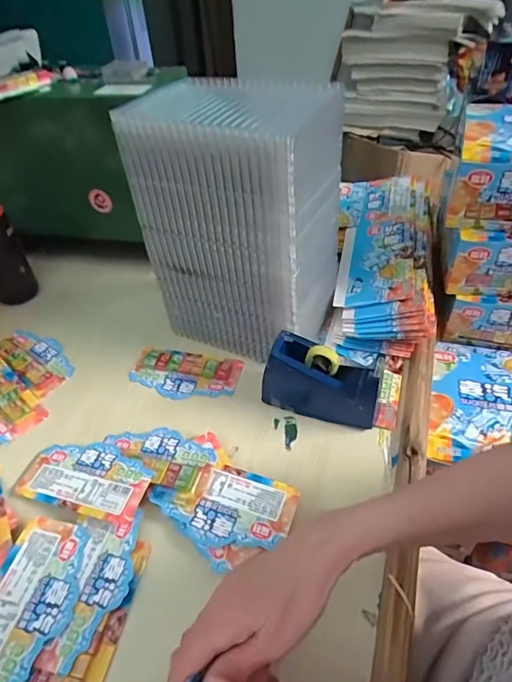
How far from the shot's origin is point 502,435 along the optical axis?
21.11 inches

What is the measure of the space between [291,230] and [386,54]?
1677mm

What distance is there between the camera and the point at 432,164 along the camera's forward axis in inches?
35.44

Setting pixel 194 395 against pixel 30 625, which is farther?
pixel 194 395

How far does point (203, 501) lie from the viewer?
0.458m

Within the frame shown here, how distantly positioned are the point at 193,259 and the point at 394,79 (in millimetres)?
1586

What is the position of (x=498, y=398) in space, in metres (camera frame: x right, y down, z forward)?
(0.305, 0.073, 0.571)

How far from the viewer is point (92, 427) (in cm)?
55.8

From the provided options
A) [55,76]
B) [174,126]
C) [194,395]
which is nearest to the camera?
[174,126]

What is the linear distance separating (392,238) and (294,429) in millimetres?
339

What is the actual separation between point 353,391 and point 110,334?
36.3 centimetres

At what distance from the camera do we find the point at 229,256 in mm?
501

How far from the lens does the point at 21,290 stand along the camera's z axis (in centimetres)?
71.1

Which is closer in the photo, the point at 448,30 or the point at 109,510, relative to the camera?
the point at 109,510

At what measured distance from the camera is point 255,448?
1.723 ft

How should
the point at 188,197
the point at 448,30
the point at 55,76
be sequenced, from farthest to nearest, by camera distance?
the point at 448,30
the point at 55,76
the point at 188,197

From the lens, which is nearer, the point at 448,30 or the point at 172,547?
the point at 172,547

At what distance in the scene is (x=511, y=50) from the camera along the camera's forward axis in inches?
59.09

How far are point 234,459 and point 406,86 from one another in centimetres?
170.4

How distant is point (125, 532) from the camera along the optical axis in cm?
44.9

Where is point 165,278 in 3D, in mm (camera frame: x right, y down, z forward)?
(-115, -79, 576)

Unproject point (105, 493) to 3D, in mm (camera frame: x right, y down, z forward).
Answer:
(-155, 158, 469)

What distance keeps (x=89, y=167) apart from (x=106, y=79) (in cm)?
21.2
